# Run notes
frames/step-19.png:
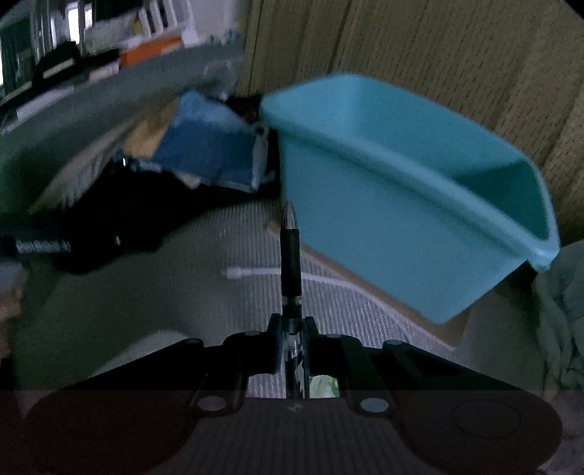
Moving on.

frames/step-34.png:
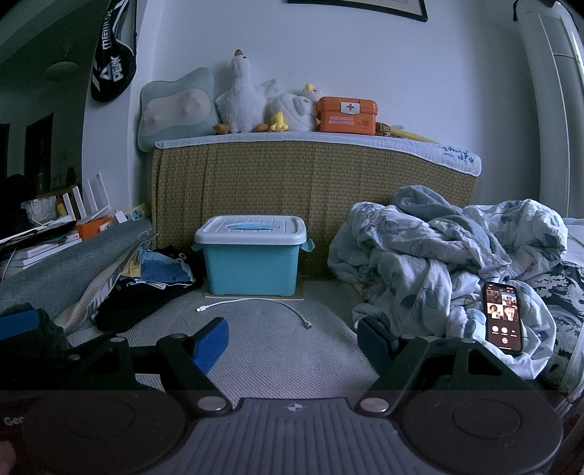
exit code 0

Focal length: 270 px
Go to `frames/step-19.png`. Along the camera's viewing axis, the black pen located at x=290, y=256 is 119 mm out.
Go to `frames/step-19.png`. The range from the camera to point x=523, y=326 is 236 mm.
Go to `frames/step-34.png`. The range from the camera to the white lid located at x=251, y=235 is 615 mm.
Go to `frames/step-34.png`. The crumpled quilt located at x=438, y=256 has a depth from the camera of 463 mm.
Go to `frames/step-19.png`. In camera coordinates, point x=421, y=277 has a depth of 220 mm.
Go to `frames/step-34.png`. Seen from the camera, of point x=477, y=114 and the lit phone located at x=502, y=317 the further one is point x=477, y=114.
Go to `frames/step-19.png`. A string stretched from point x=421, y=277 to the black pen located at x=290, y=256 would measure 155 mm.
